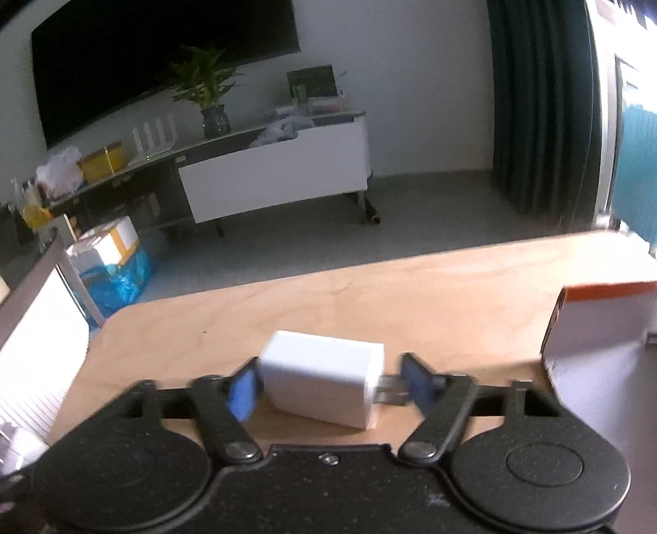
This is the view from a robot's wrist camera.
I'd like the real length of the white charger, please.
Estimated 0.052 m.

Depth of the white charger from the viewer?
It's roughly 0.104 m from the lens.

